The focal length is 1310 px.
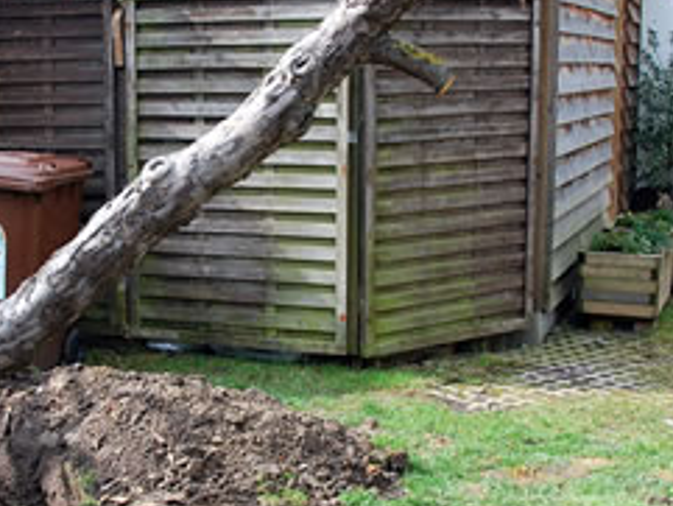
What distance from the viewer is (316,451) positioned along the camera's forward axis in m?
5.63

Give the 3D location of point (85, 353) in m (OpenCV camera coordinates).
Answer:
(-1.63, 0.65, 8.43)

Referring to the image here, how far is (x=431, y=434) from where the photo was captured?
671 centimetres

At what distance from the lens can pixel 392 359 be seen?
8475 millimetres

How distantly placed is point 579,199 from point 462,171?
2.02 m

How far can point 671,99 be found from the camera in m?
14.9

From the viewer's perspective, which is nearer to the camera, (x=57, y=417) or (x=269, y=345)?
(x=57, y=417)

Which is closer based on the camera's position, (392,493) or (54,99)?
(392,493)

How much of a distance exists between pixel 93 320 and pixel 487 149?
2795 millimetres

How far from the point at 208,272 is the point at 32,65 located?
5.89 ft

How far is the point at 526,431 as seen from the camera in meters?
6.86

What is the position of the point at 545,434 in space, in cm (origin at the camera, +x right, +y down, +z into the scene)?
(105, 92, 683)

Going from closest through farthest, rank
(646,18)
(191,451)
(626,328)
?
(191,451) → (626,328) → (646,18)

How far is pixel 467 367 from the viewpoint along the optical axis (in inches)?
331

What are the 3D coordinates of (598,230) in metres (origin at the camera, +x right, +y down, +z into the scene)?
(2.17, -0.18, 11.35)

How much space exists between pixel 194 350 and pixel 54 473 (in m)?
3.27

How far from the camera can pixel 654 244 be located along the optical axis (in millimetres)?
10526

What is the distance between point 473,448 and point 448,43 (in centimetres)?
290

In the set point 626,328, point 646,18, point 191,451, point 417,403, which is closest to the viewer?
point 191,451

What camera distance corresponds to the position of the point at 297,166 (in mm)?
8150

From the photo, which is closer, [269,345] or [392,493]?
[392,493]

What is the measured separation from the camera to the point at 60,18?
837 centimetres

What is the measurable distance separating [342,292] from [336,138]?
3.09ft
